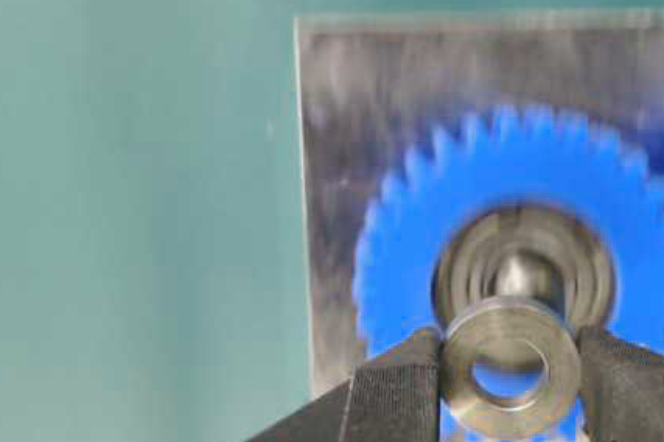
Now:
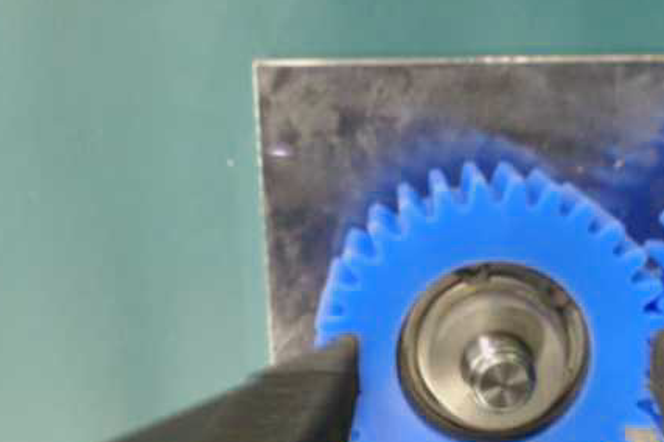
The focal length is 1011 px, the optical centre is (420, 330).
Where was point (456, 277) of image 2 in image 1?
[486, 211]
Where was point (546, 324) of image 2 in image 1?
[573, 260]
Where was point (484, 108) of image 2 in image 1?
[512, 68]
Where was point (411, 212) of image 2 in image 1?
[445, 152]
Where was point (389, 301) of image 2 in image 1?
[424, 237]
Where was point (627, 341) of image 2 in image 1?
[650, 276]
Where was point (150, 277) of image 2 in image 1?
[193, 240]
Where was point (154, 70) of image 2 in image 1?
[200, 41]
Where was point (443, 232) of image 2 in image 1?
[476, 170]
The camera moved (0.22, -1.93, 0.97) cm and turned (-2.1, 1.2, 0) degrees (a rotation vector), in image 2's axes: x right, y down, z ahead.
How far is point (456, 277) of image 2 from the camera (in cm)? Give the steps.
Same point in image 1: (486, 211)
Lens distortion: small
Without the rotation = (486, 211) rotated by (2.1, -1.2, 0) degrees = (465, 173)
Parallax in y = 173 − 277 = -104 px
Pixels from centre = 173 − 330 = -157 px
Depth = (focal length × move down − pixels from centre × move ahead) ÷ parallax = (1011 × (-1.93) − (-157) × 0.97) ÷ (-104) = (-1951.23 − (-152.29)) ÷ (-104) = -1798.94 ÷ (-104) = 17.3 cm
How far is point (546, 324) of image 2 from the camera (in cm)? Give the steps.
Same point in image 1: (573, 260)
Lens distortion: small
Without the rotation = (573, 260) rotated by (2.1, -1.2, 0) degrees = (552, 223)
Parallax in y = 223 − 324 = -101 px
Pixels from centre = 223 − 330 = -107 px
Depth = (focal length × move down − pixels from centre × move ahead) ÷ parallax = (1011 × (-1.93) − (-107) × 0.97) ÷ (-101) = (-1951.23 − (-103.79)) ÷ (-101) = -1847.44 ÷ (-101) = 18.3 cm
